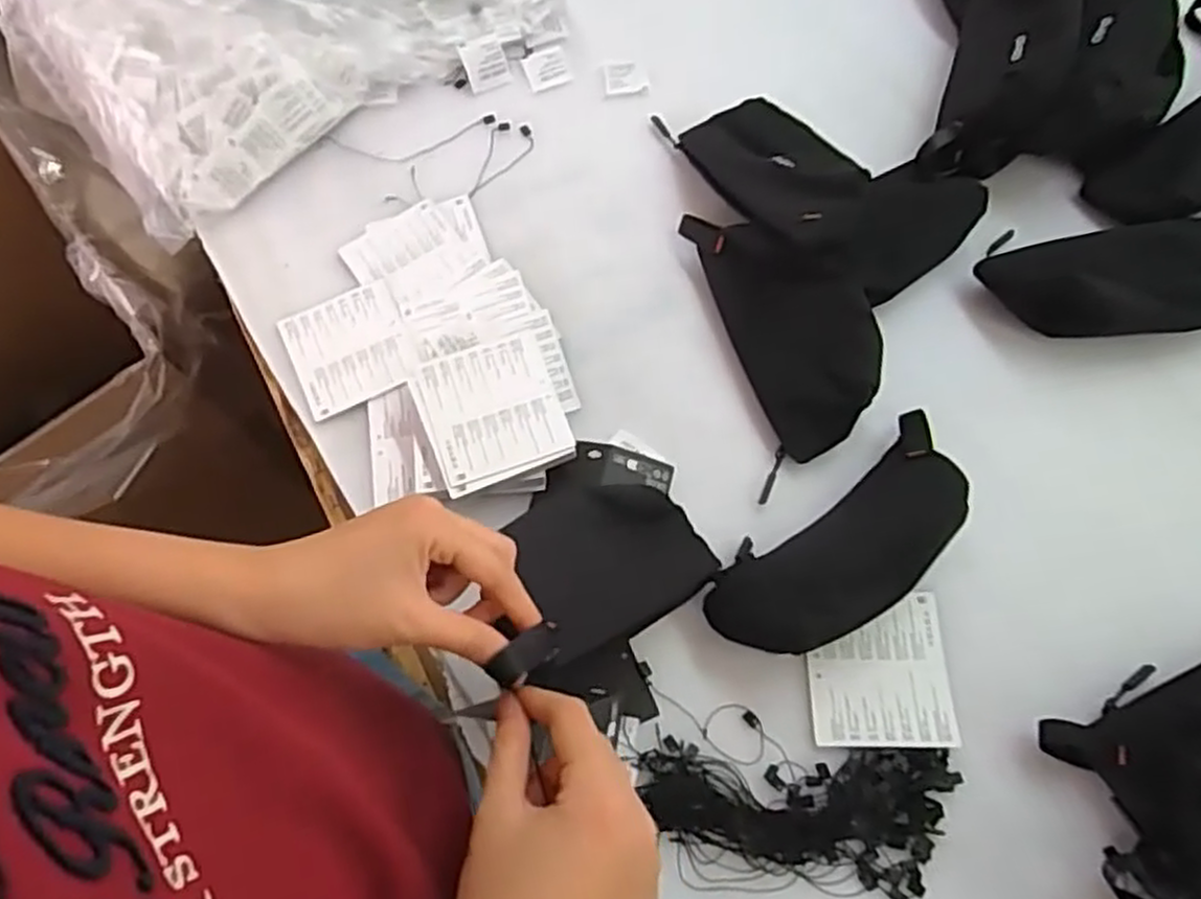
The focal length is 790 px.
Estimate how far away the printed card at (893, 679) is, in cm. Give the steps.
Edge pixels: (806, 669), (947, 669)
Physical size: about 9.2 cm
Size in pixels = 947 - 806 = 141 px
Depth = focal length * physical size / size in pixels = 790 * 9.2 / 141 = 51.5 cm
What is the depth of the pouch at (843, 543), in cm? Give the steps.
Edge pixels: (729, 641), (953, 462)
Physical size: about 18.9 cm
Size in pixels = sqrt((953 - 729)^2 + (641 - 462)^2) = 287 px
Depth = focal length * physical size / size in pixels = 790 * 18.9 / 287 = 52.0 cm
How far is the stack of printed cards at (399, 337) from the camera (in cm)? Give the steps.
Edge pixels: (358, 237), (536, 490)
Physical size: about 23.2 cm
Size in pixels = sqrt((536 - 358)^2 + (490 - 237)^2) = 309 px
Depth = focal length * physical size / size in pixels = 790 * 23.2 / 309 = 59.3 cm
